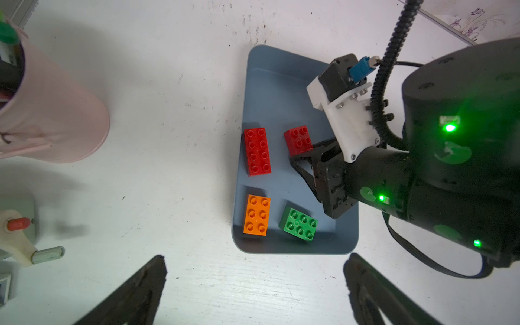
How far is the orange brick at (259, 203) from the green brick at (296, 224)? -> ~6.3 centimetres
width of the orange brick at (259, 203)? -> ~3.2 centimetres
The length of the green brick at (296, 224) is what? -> ~5.3 centimetres
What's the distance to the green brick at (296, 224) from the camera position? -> ~26.0 centimetres
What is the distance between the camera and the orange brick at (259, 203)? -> ~25.0 centimetres
